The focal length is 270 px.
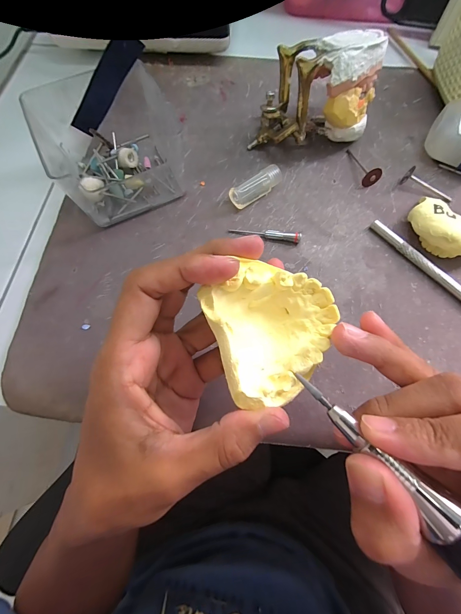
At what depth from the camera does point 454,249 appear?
202 millimetres

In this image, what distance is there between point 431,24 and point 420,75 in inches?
3.01

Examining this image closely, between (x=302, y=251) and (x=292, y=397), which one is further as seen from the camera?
(x=302, y=251)

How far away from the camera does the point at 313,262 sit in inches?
8.70

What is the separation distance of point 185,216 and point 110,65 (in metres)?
0.122

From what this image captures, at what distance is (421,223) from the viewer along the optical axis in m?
0.213

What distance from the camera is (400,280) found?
0.709ft

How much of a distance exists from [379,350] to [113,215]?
0.719ft

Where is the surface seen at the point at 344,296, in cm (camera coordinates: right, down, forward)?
(8.9, -0.8, 21.1)

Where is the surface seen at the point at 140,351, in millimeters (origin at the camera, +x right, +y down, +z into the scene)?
(-41, 20, 123)

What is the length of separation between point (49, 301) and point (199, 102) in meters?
0.251

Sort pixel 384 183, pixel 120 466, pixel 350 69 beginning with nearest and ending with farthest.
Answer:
pixel 120 466, pixel 350 69, pixel 384 183

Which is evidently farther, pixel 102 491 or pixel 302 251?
pixel 302 251

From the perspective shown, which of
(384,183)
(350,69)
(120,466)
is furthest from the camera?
(384,183)

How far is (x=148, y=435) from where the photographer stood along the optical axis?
0.122 meters

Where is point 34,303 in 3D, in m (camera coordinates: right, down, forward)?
(-0.152, -0.003, 0.209)

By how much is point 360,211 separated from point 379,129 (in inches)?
4.21

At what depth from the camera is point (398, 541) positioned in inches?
3.59

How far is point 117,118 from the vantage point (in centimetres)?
26.9

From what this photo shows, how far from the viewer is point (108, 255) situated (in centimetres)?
22.6

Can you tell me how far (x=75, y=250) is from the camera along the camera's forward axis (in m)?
0.226

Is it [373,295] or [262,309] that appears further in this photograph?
[373,295]

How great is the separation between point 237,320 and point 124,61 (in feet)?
0.745
